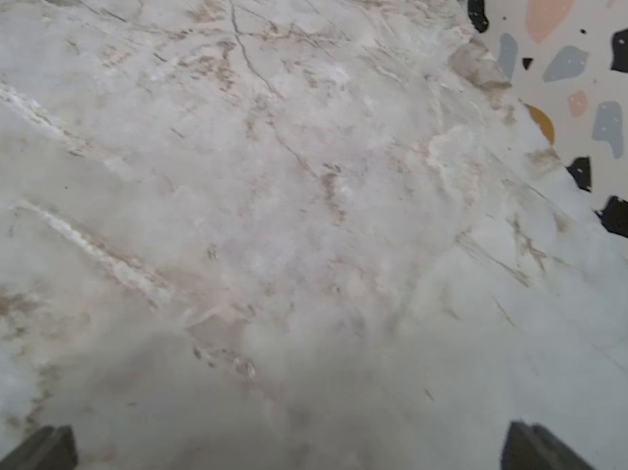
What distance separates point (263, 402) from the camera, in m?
0.163m.

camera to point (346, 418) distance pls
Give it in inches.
I'd estimate 6.6in.

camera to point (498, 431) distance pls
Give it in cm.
Looks like 18.4cm.

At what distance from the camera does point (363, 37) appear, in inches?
Roughly 12.3in from the viewpoint.

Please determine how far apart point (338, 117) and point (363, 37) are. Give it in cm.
Around 9.0cm, point to point.

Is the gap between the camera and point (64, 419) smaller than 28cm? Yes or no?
Yes.

